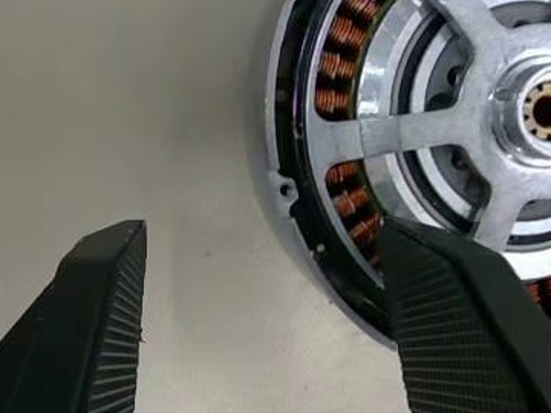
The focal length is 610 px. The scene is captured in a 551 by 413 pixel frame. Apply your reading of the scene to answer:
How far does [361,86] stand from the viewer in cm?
11.6

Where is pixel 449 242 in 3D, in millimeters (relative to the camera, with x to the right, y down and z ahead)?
(24, 5, 88)

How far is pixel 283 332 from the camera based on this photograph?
13.7 cm

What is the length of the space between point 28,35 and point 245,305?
0.07 meters

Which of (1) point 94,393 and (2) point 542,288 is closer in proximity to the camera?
(1) point 94,393

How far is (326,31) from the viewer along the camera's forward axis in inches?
4.47

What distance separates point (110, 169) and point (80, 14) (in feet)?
0.11

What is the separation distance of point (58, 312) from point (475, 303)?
4.9 cm

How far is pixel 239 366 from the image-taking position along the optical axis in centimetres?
13.6

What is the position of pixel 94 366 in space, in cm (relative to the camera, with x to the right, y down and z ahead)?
(-1.9, 1.7, 6.3)

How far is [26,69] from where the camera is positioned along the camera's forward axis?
0.12 m

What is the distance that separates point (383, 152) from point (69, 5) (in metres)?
0.07

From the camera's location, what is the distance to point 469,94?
11.6 cm

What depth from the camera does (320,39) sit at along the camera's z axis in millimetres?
113

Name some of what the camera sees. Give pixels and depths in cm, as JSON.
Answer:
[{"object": "motor housing", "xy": [355, 5], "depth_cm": 11.5}, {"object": "spoked rotor", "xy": [548, 103], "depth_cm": 11.8}]

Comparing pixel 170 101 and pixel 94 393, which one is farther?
pixel 170 101

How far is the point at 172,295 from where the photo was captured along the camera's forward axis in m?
0.13
